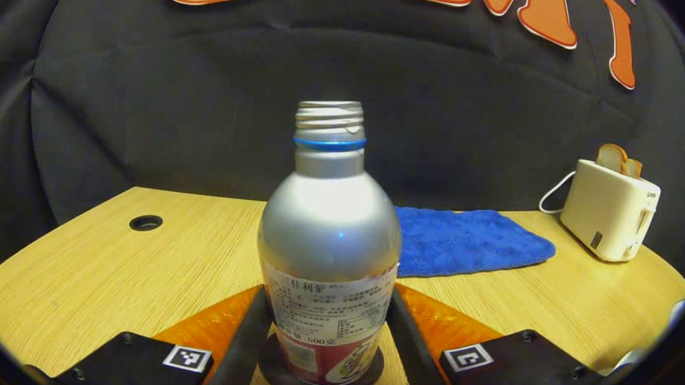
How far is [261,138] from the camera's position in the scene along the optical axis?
0.392 meters

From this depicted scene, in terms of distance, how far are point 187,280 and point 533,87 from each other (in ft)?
1.979

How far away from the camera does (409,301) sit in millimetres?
124

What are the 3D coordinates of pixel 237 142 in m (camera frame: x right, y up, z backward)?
(-0.168, 0.090, -0.393)

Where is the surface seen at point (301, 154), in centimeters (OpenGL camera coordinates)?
(-1.5, 1.6, -9.4)

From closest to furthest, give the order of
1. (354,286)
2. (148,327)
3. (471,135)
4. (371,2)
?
(354,286)
(148,327)
(371,2)
(471,135)

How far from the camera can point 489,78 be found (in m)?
0.346

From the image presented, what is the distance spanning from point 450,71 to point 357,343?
0.407m

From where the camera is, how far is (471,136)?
1.300 feet

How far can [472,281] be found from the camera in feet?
0.852

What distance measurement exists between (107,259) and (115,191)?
31.2 centimetres

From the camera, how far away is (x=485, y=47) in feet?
1.048

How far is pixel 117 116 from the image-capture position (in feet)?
1.153

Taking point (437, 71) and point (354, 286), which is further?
point (437, 71)

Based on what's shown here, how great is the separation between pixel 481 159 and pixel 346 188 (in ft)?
1.345

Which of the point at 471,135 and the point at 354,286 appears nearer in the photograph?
the point at 354,286

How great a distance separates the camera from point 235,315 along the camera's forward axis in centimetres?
10.6

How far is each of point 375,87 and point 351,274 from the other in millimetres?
342

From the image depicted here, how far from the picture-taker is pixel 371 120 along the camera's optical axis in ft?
1.253

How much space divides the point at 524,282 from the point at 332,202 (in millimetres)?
304

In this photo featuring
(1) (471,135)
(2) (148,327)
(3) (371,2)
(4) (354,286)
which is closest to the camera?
(4) (354,286)

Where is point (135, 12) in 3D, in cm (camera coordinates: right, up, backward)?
(-38.8, 38.4, -26.1)

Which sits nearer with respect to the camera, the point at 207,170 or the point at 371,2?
the point at 371,2
